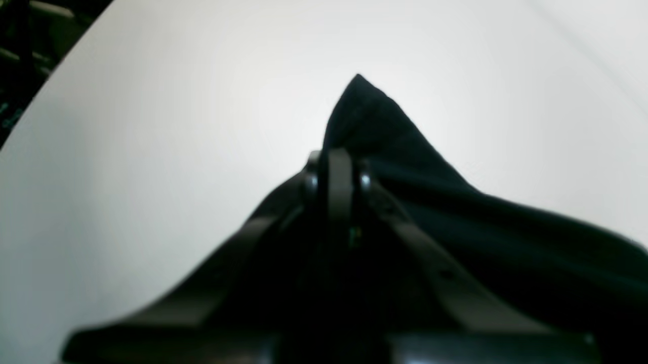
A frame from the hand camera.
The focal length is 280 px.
How far away does pixel column 284, row 161 sit from the point where this was shot? (Unit: cm) No need to be exact.
19 centimetres

Which lies at the greater depth: pixel column 491, row 171 or pixel column 220, row 261?
pixel column 491, row 171

From the camera's point of view, is pixel column 508, row 53 more than 9.5 centimetres away?
yep

How far away from the viewer does pixel column 298, row 44 sit? (Unit: cm) No need to be exact.
23 centimetres

